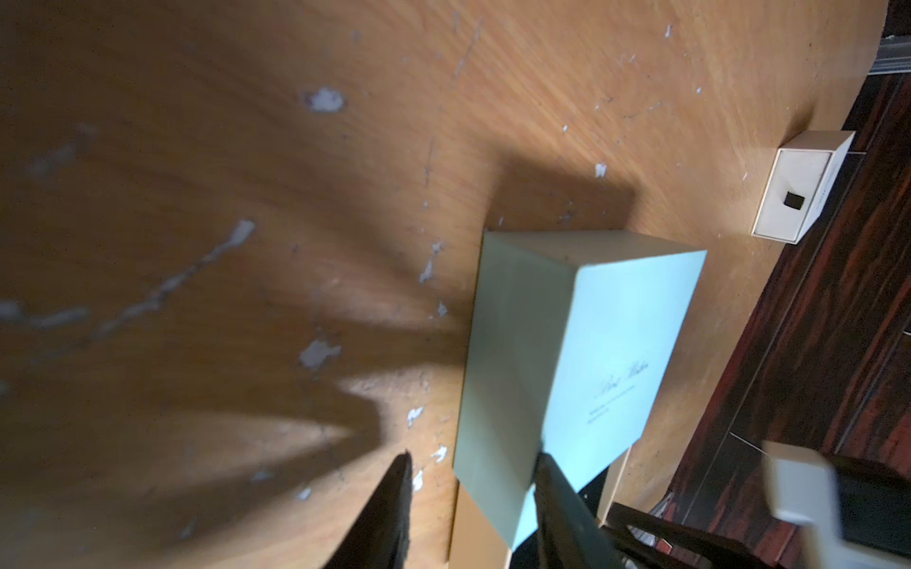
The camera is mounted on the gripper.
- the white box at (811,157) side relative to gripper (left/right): right
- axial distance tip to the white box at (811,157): 23 cm
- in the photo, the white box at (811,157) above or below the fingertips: above
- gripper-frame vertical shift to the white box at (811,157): 6 cm up
